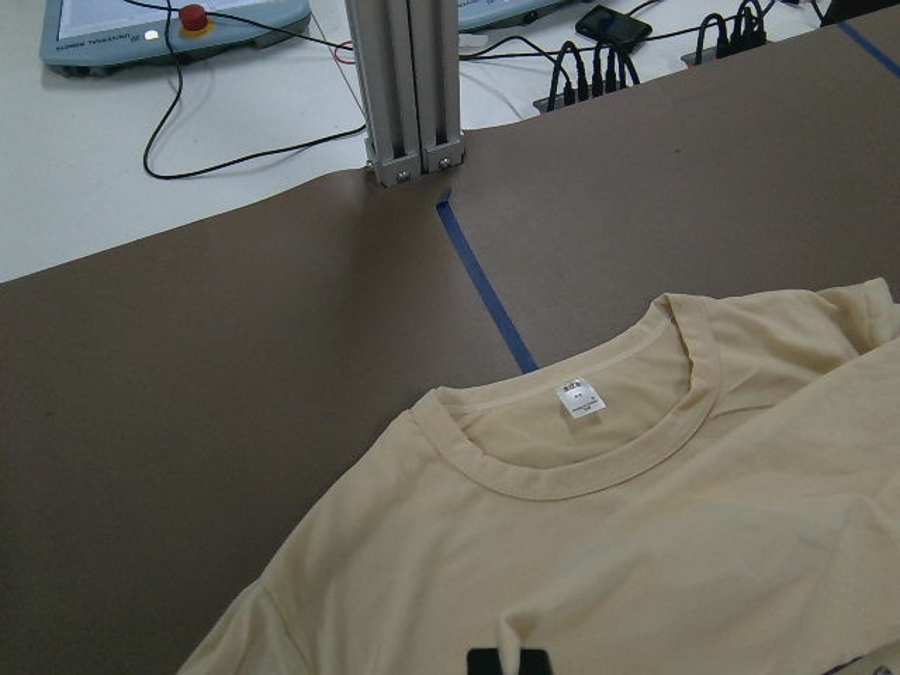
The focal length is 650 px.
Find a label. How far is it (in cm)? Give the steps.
Location: (580, 397)
Endpoints: (568, 382), (590, 413)
Size in the image = √((590 − 568)² + (413 − 382)²) = 38 px
Physical size ≈ 2.3 cm
Depth = focal length × physical size ÷ size in the image = 650 × 2.3 ÷ 38 = 39.3 cm
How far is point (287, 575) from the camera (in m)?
0.331
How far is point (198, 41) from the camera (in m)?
0.704
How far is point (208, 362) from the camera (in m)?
0.405
